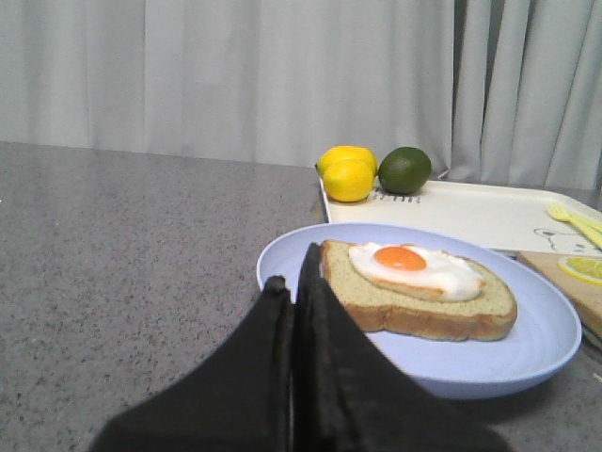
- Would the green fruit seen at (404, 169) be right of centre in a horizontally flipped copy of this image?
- No
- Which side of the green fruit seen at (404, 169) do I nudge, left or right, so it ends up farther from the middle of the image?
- Left
